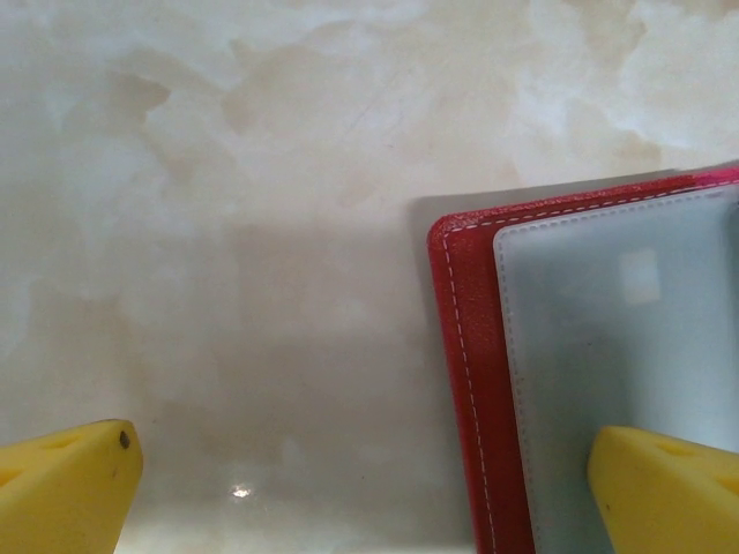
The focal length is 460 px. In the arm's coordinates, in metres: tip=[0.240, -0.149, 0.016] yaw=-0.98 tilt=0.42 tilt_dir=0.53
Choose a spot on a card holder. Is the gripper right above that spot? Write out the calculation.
Card holder: pixel (473, 382)
Where the gripper would land: (364, 432)
Offset right in the image ~ 0.024 m
Offset up in the image ~ 0.012 m
Image right, in the arm's axes = (cos(yaw), sin(yaw)) = (cos(-0.98), sin(-0.98)) = (0.557, -0.830)
Image up, in the arm's axes = (-sin(yaw), cos(yaw)) = (0.830, 0.557)
Move = offset right * image right + offset up * image up = 0.024 * (0.557, -0.830) + 0.012 * (0.830, 0.557) = (0.023, -0.013) m
New position = tip + move = (0.240, -0.149) + (0.023, -0.013) = (0.263, -0.162) m
Length of the move = sqrt(0.023**2 + (-0.013)**2) = 0.026 m
Lined up (within 0.02 m)? 0.026 >= 0.02, so no
